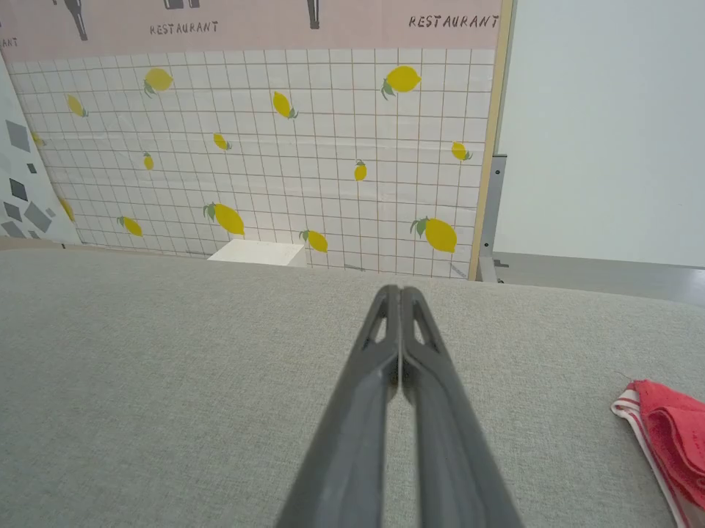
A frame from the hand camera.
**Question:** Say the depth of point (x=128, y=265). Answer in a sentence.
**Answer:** Relative to the camera, point (x=128, y=265) sits at a depth of 50.8 centimeters.

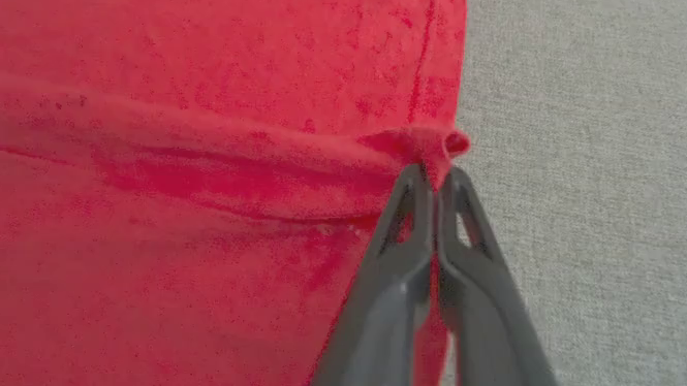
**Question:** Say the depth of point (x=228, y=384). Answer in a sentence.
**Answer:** Relative to the camera, point (x=228, y=384) sits at a depth of 14.8 centimeters.

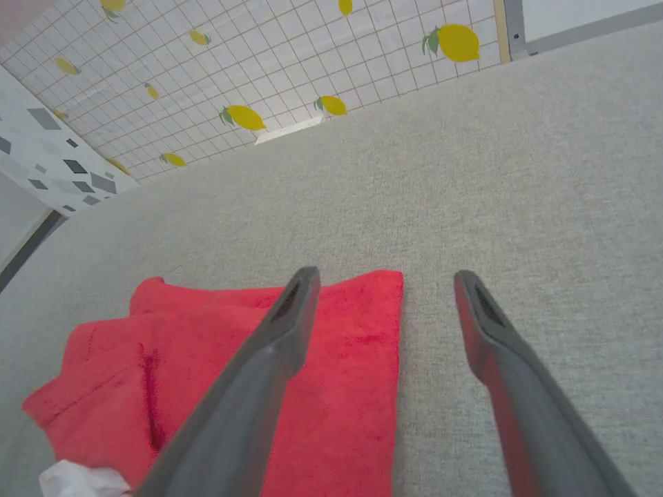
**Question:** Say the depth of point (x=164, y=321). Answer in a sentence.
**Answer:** Relative to the camera, point (x=164, y=321) sits at a depth of 21.6 centimeters.

